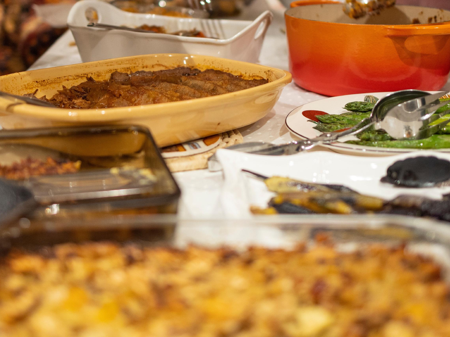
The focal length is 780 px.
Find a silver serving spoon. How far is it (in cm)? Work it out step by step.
Position in the image: (384, 118)
Endpoints: (209, 163), (443, 104)
Span in the image = sqrt((443 - 209)^2 + (163 - 104)^2) = 241 px
Real span: about 24.1 cm
Depth = focal length * real span / span in the image = 780 * 24.1 / 241 = 78.0 cm
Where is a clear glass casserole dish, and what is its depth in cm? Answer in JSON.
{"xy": [442, 244], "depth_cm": 52.6}
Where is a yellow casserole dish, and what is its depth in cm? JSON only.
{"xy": [146, 116], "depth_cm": 72.5}
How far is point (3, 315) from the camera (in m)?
0.493
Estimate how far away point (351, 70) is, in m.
0.952
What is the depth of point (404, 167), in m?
0.676
